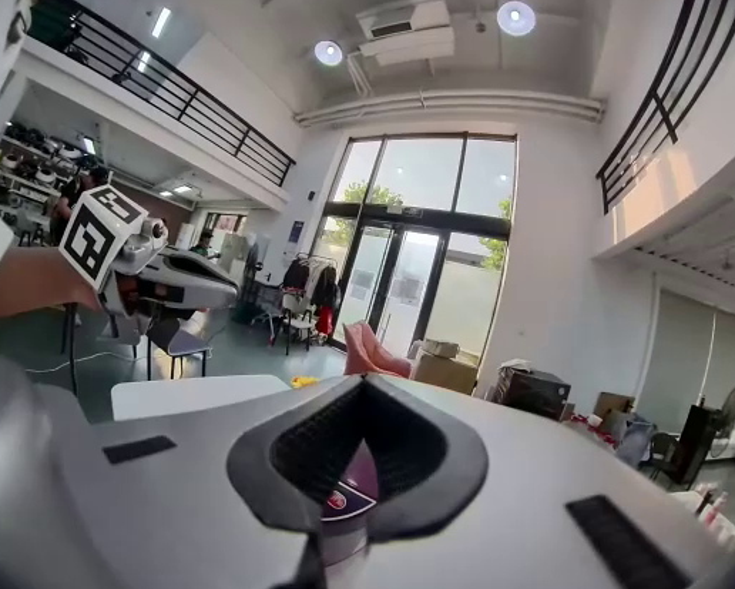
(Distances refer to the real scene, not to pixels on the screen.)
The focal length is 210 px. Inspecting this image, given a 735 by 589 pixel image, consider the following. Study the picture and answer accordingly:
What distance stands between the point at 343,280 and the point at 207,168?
3187 mm

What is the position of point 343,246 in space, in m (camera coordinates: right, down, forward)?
(-0.452, -0.926, 4.032)

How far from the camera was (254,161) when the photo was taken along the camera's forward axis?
3704mm

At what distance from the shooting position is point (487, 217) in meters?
2.947

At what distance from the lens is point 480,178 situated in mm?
3090

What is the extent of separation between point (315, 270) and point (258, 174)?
91.28 inches

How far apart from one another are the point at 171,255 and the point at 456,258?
342.5cm

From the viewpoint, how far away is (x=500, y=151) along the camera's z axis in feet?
9.683

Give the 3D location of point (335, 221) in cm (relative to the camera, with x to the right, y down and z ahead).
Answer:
(-65.6, -147.2, 418.5)

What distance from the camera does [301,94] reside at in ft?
12.586

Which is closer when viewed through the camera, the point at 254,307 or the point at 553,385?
the point at 553,385

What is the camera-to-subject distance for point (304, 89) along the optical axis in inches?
149.39

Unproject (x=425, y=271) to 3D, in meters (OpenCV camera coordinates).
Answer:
(0.920, -0.356, 3.350)

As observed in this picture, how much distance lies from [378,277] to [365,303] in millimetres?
500

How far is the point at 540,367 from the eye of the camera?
2304mm

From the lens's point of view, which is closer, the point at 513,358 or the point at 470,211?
the point at 513,358

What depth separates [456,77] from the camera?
2893mm

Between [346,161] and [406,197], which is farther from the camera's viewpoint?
[346,161]

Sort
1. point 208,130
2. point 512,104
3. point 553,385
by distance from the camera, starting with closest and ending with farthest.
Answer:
point 553,385, point 512,104, point 208,130

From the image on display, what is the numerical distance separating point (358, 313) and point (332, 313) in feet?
1.479

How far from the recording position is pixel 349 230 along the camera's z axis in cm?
401.5

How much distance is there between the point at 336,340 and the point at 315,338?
1.289ft

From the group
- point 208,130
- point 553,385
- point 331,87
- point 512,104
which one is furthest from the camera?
point 331,87
